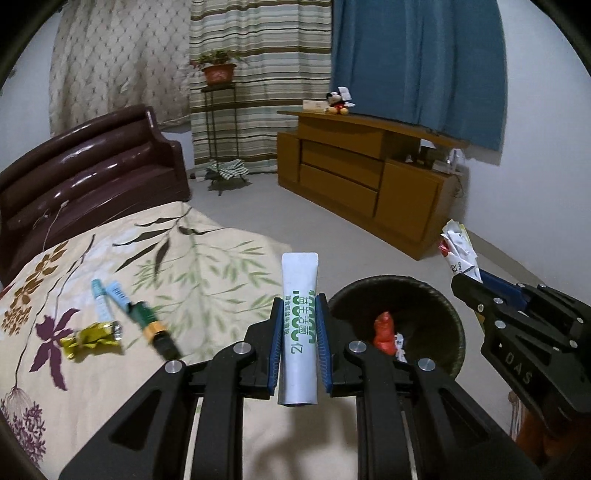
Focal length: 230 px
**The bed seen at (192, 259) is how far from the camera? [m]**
About 0.274 metres

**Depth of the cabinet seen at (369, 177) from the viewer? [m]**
About 1.214 metres

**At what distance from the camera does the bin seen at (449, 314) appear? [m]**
About 0.316 metres

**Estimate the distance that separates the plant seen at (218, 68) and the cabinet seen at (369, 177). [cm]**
About 144.3 centimetres

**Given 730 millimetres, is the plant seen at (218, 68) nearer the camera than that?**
Nope

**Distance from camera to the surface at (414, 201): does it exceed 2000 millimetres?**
Nope

